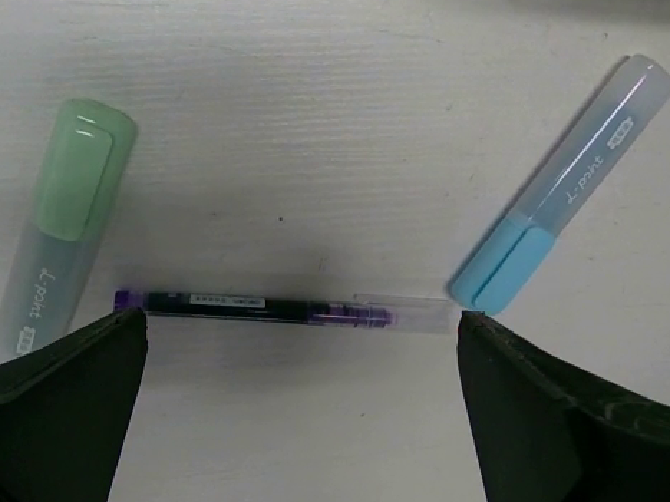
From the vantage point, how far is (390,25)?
0.644 feet

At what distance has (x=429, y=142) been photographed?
21.8cm

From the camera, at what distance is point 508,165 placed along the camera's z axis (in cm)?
22.9

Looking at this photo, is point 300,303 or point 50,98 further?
point 300,303

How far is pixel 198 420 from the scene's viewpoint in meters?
0.252

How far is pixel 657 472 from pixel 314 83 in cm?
16.7

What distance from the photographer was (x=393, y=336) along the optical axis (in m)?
0.254

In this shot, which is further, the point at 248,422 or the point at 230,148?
the point at 248,422

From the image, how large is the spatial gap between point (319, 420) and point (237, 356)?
5.5cm

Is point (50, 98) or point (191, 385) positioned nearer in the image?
point (50, 98)

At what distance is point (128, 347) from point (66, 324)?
0.095 meters

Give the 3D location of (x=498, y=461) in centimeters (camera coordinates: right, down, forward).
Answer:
(3.4, 4.3, 11.6)

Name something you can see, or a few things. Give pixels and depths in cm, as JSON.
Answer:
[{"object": "green marker", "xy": [72, 197], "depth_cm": 18.3}]

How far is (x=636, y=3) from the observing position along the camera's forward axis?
8.33 inches

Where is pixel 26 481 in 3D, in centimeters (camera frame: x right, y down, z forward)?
(-5.0, 3.7, 8.9)

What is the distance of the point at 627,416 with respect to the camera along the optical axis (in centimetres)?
7.9

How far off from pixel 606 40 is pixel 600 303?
4.76 inches

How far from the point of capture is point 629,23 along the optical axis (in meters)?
0.214
